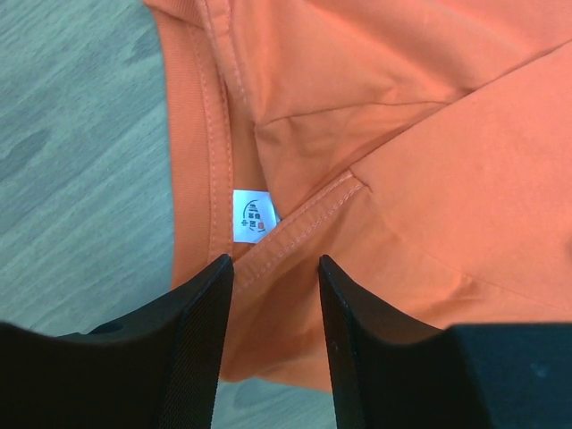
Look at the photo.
Tell me the distance from the viewpoint to pixel (x=238, y=372).
Options: 45.9 cm | 16.4 cm | 27.5 cm | 76.6 cm
Answer:
16.4 cm
What's the z-distance of pixel (x=12, y=193) from the camera?
Options: 9.6 cm | 5.6 cm | 16.4 cm | 28.0 cm
Answer:
16.4 cm
Distance of pixel (x=329, y=104) from camera < 30 cm?
Options: No | Yes
Answer:
Yes
Say the depth of pixel (x=349, y=256).
Options: 50.7 cm | 89.2 cm | 16.4 cm | 28.8 cm
Answer:
16.4 cm
Please tell me the depth of pixel (x=433, y=238) as seen from the camera.
Options: 3.5 cm | 16.1 cm | 34.7 cm | 7.5 cm
Answer:
16.1 cm
